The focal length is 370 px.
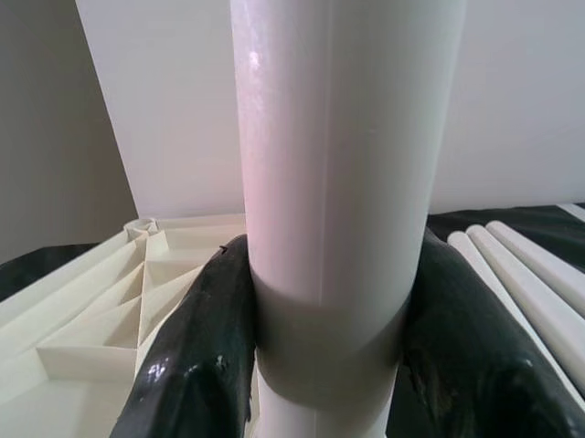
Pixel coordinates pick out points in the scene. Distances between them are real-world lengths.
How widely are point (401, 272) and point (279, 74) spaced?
0.039 m

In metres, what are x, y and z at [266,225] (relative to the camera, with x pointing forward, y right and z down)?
(0.064, -0.005, 0.002)

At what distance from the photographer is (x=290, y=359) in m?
0.073

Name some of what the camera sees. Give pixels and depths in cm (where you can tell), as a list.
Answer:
- tabletop (101,311)
- leg (338,182): 5.7 cm

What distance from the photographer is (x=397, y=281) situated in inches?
2.55

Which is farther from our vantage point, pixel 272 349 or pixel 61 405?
pixel 61 405

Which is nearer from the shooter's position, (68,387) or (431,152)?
(431,152)

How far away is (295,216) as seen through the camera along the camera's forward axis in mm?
60

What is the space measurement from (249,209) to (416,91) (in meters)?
0.034

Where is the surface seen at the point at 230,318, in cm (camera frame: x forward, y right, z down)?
(6.1, -1.0, 1.7)

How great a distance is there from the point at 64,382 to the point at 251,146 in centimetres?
30.4

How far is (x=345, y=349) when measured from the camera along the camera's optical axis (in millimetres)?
68

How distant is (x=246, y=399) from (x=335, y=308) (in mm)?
22

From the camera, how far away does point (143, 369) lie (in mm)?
60

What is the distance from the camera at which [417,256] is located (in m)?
0.067

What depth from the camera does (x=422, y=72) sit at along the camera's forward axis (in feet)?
0.180

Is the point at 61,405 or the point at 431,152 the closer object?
the point at 431,152

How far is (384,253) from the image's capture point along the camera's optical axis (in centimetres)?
6.1
